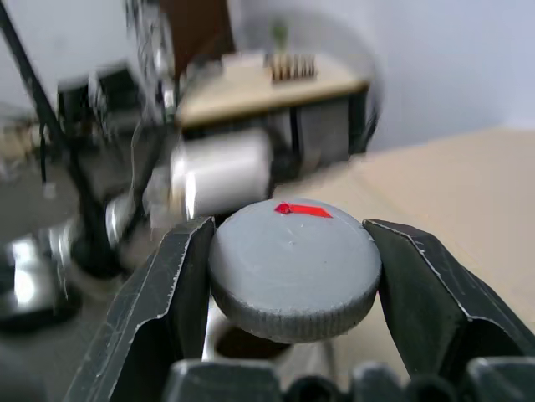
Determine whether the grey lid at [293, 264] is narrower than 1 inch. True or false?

false

